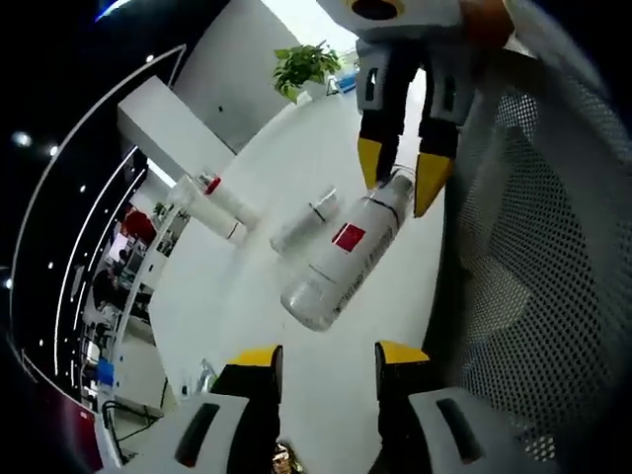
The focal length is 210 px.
What's the depth to the spot at (360, 212)? Round it. Answer: ~12 cm
Which object lies further away from the lens, the spot at (152, 260) or the spot at (419, 242)? Answer: the spot at (152, 260)
Which sits further from the lens, the spot at (464, 220) or the spot at (442, 89)? Answer: the spot at (464, 220)
Let me know the depth of the spot at (255, 366). Round it. Answer: ~8 cm
The spot at (184, 352) is how far from the camera? Round it. Answer: ~34 cm
